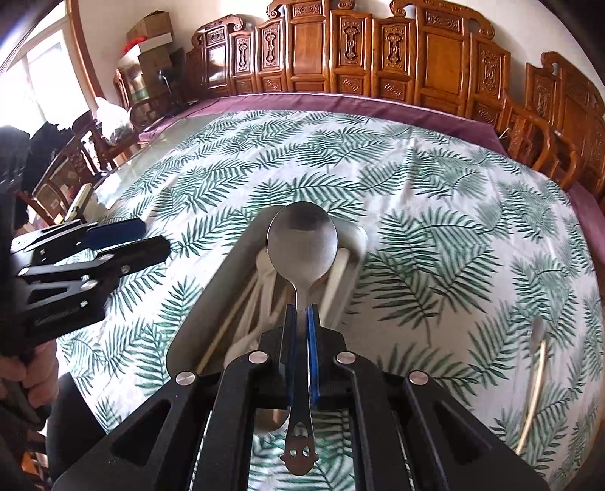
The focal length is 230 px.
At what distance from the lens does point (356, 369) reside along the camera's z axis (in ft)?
0.239

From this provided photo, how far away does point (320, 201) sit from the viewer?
327 mm

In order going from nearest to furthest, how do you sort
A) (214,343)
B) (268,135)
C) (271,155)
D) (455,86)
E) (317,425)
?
(317,425), (214,343), (271,155), (268,135), (455,86)

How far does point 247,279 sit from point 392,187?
0.836 ft

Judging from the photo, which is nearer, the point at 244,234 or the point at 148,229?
the point at 244,234

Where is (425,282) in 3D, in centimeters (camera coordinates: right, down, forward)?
(14.0, 3.1, 23.5)

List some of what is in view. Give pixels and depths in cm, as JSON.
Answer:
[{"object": "metal tray", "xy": [211, 287], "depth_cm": 20.7}, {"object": "steel spoon", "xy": [301, 242], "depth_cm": 14.0}]

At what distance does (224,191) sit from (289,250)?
0.288m

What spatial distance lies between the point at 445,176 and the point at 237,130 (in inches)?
20.17

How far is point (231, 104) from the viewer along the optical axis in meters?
1.088

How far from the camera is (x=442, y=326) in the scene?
0.666 ft

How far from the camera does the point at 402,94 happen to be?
0.861 metres

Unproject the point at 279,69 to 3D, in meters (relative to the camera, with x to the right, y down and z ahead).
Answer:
(-0.125, -1.082, 1.037)

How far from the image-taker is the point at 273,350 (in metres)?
0.086

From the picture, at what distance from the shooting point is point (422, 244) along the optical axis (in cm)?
26.5

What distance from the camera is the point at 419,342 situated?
199 mm

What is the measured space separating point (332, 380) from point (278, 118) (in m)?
0.646

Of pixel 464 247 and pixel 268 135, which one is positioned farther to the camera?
pixel 268 135
